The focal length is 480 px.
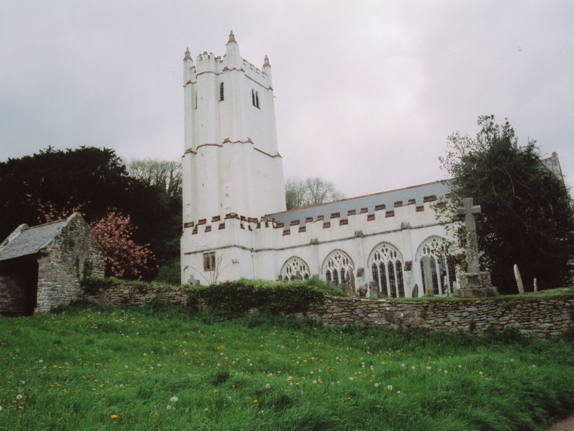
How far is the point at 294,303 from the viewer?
47.3ft

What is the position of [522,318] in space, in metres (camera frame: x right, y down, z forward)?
(5.66, 2.48, 11.52)

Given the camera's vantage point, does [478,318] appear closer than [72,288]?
Yes

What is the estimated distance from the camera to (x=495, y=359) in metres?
8.73

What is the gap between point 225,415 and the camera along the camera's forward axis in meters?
5.20

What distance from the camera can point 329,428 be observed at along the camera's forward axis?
515 centimetres

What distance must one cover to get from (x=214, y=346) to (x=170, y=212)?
29.9 meters

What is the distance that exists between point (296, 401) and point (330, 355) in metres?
4.50

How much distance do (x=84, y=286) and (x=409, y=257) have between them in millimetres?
15469

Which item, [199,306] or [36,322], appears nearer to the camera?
[36,322]

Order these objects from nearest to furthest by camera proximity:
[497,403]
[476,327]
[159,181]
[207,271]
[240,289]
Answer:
[497,403] < [476,327] < [240,289] < [207,271] < [159,181]

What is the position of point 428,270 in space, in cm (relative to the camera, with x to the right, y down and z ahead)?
(542, 209, 1835)

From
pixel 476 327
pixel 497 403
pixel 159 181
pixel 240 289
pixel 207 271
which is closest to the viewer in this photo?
pixel 497 403

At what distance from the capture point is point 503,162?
58.5 ft

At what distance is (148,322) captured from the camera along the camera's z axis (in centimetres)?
1328

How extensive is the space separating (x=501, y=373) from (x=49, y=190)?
86.1ft

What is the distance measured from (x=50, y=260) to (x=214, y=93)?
23.2m

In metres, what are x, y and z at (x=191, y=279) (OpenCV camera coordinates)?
(-4.45, 2.97, 22.41)

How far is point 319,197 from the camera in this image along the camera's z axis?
5030 cm

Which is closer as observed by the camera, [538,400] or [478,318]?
[538,400]

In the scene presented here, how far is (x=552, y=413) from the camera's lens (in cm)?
718

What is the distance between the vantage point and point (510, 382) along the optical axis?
7.26 metres

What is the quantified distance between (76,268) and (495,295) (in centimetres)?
1346
